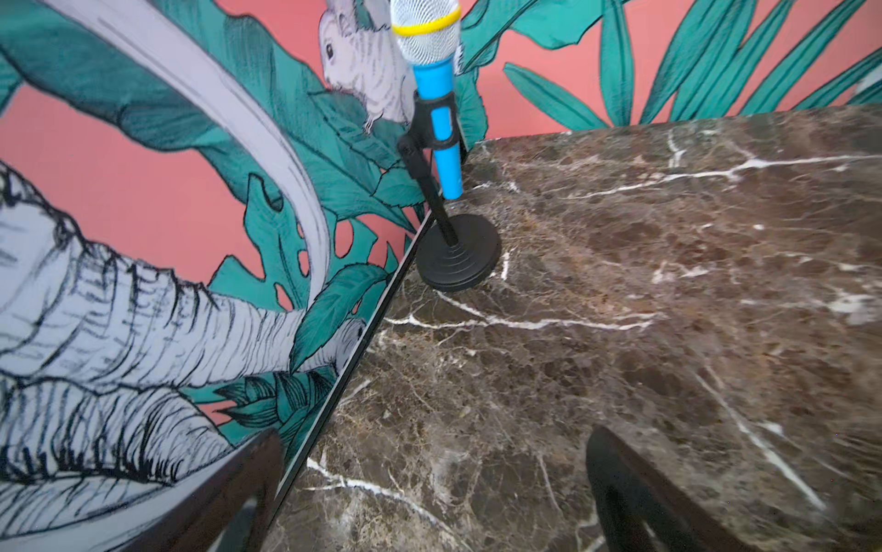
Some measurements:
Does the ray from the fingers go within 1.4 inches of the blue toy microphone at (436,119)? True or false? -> false
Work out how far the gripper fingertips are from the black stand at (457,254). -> 29.1 centimetres away.
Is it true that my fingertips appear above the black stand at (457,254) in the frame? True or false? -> False.
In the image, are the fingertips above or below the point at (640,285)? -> In the image, the fingertips are below the point at (640,285).
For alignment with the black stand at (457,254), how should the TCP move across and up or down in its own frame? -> It's 3.0 centimetres right and 6.9 centimetres down in the gripper's frame.
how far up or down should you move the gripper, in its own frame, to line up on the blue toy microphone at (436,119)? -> Go 7.4 centimetres up.
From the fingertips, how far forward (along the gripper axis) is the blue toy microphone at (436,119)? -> 22.7 centimetres more.
